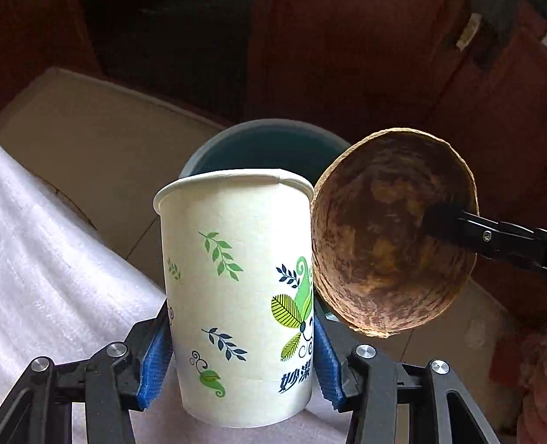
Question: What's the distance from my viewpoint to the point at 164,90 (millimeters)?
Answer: about 711 millimeters

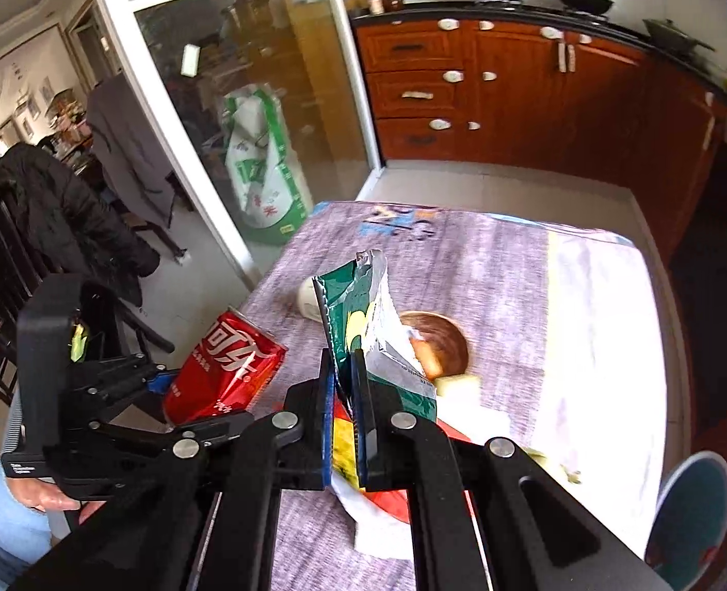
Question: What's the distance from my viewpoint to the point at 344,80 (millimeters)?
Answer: about 1046 millimeters

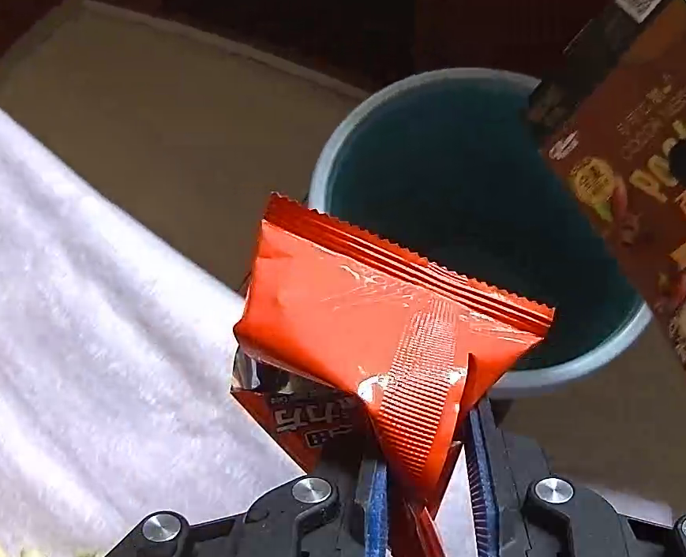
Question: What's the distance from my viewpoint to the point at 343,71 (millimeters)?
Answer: about 786 millimeters

